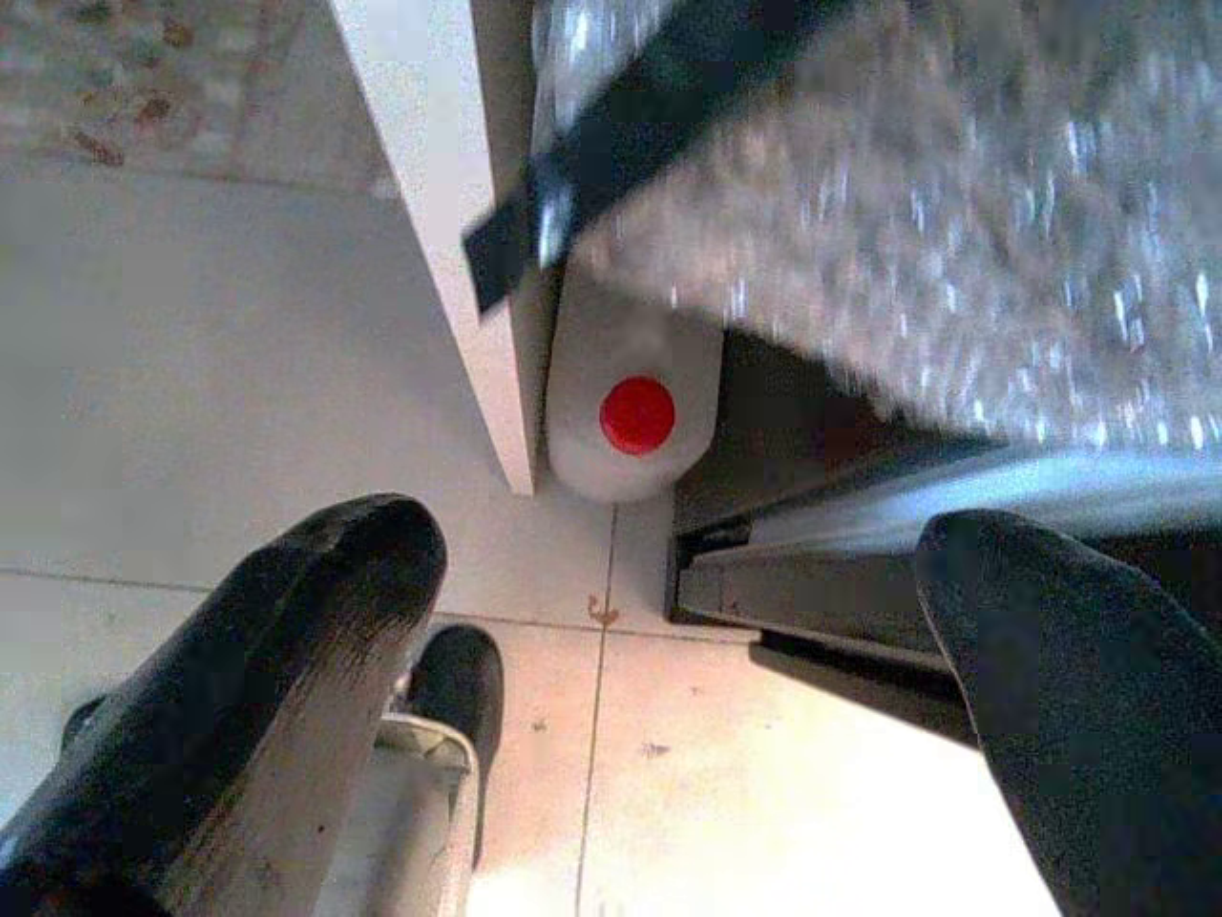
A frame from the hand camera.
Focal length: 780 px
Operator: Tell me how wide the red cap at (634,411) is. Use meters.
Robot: Looks like 0.048 meters.
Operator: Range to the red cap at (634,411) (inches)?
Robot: 18.5 inches from the camera.
